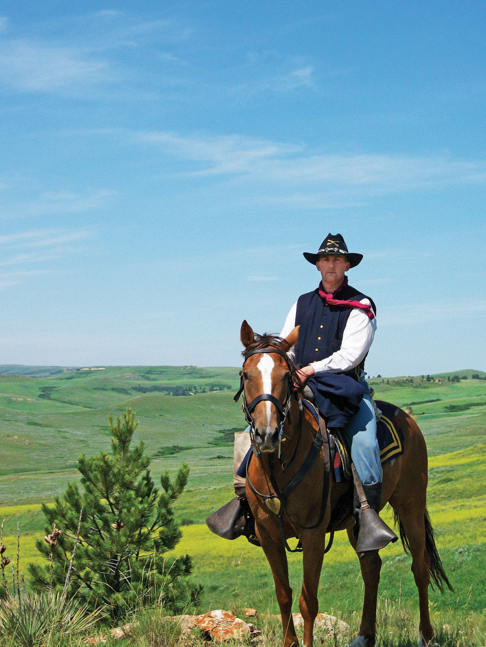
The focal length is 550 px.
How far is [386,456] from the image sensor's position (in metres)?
6.02

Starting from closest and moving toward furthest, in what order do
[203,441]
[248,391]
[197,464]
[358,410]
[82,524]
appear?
[248,391]
[358,410]
[82,524]
[197,464]
[203,441]

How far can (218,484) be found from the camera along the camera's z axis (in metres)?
31.7

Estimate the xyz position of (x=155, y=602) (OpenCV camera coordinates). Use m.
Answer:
(-1.22, 3.90, 7.73)

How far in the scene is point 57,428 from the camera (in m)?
69.0

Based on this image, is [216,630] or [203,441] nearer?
[216,630]

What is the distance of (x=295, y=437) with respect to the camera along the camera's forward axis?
492 cm

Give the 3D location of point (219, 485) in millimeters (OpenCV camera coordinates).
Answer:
(-1327, 9227, 31344)

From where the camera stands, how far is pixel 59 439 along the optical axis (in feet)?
200

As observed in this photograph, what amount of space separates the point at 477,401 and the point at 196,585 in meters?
54.4

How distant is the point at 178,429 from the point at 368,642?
66.3 m

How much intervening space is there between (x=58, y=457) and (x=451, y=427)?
1393 inches

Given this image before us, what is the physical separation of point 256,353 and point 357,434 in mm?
1645

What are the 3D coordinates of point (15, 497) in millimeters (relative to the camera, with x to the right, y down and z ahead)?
(-13587, 10441, 33016)

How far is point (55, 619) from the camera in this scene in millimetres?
5811

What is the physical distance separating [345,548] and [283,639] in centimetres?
1458

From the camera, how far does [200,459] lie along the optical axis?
46.3 meters

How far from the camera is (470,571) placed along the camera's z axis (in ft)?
43.1

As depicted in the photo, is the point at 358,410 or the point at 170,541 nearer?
the point at 358,410

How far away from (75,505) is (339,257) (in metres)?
6.60

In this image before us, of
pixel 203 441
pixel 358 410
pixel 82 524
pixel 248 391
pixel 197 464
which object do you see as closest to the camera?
pixel 248 391

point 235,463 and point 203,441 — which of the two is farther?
point 203,441

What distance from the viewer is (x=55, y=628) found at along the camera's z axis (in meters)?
5.75
